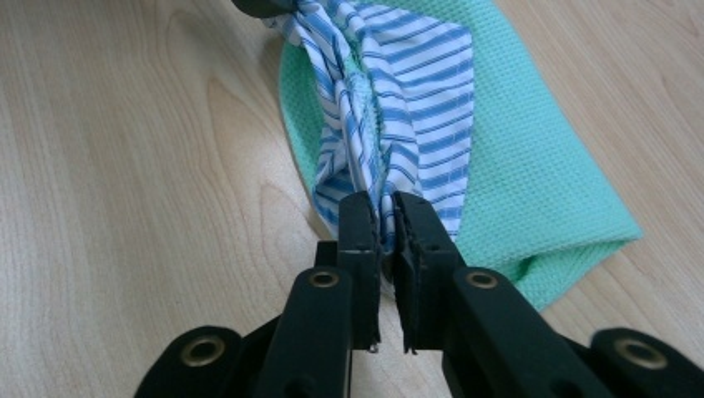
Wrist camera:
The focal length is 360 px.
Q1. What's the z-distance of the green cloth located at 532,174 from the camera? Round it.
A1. 15 centimeters

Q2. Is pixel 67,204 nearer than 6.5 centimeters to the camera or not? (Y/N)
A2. N

